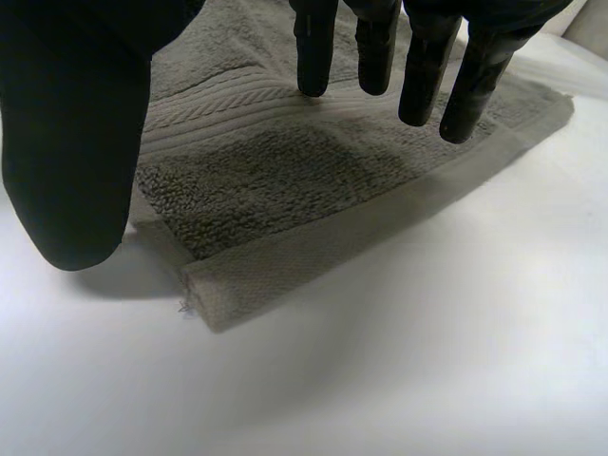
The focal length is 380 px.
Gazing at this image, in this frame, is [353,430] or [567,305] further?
[567,305]

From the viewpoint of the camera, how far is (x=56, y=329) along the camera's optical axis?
89 millimetres

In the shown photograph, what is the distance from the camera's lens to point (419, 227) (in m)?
0.143

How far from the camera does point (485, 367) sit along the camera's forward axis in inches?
4.21

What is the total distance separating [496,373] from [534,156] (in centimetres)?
14.4

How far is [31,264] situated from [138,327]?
3.5 cm

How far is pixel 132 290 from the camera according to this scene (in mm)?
101

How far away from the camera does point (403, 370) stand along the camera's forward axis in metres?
0.100

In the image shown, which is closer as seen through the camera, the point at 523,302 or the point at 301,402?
the point at 301,402

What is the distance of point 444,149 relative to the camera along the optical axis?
0.597 ft

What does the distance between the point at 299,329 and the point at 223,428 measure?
0.031 meters

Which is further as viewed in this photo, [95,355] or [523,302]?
[523,302]

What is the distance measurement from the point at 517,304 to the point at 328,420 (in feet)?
0.266

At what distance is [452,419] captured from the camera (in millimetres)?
94

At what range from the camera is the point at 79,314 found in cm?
9.2

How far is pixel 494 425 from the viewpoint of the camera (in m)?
0.097

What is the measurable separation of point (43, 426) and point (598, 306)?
17.6cm

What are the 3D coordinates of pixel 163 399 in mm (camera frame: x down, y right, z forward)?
(39, -31, 84)

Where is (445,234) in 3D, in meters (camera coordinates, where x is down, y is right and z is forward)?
(0.004, 0.056, 0.146)

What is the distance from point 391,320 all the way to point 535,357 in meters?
0.046

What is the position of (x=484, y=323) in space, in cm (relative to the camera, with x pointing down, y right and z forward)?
(3.1, 5.9, 11.9)
